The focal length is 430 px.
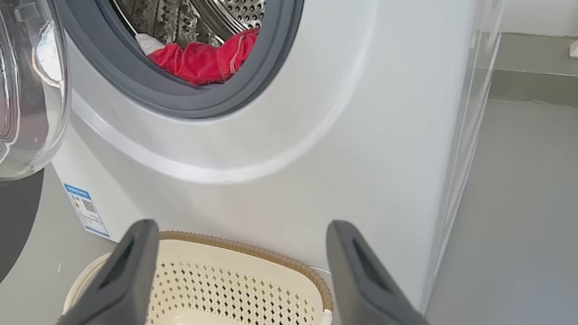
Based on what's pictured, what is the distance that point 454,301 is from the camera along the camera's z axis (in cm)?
63.6

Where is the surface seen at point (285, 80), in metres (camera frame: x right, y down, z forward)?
(-0.005, -0.077, 0.415)

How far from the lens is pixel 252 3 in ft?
2.46

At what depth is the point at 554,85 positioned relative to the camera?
1.07 m

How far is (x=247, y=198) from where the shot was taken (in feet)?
1.63

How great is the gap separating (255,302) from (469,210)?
17.13 inches

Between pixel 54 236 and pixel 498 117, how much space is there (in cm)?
101.5

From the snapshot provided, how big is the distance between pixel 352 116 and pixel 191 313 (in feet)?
1.33

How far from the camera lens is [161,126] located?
526 mm

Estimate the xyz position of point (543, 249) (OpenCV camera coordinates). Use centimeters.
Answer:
(39.5, 13.8, 71.3)

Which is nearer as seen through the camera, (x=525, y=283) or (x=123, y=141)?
(x=123, y=141)

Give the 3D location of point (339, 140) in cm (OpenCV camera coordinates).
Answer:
(4.3, -1.9, 40.0)

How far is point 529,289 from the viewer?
64.9cm

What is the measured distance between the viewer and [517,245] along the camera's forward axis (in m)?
0.72

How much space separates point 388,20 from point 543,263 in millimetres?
542

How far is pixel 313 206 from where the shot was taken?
45.8cm

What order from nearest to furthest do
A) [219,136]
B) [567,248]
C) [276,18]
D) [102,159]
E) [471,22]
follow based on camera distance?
[471,22] < [276,18] < [219,136] < [102,159] < [567,248]

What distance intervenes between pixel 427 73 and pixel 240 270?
34.6 cm

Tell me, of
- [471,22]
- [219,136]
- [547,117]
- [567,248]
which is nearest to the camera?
[471,22]

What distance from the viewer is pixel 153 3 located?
0.61 meters

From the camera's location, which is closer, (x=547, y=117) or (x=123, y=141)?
(x=123, y=141)

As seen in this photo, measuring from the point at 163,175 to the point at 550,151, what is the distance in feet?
2.60

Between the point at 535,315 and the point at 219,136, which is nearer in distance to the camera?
the point at 219,136
